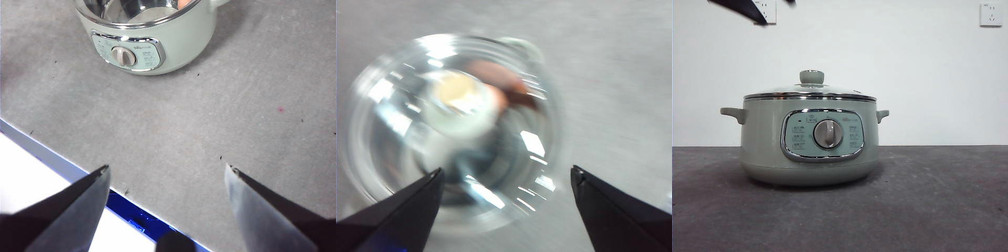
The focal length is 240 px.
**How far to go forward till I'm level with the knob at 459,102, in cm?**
10 centimeters more.

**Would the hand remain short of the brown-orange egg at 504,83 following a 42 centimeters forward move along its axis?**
no

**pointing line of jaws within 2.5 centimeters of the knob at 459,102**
no

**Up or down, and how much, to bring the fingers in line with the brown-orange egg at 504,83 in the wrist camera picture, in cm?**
1 centimeter up.

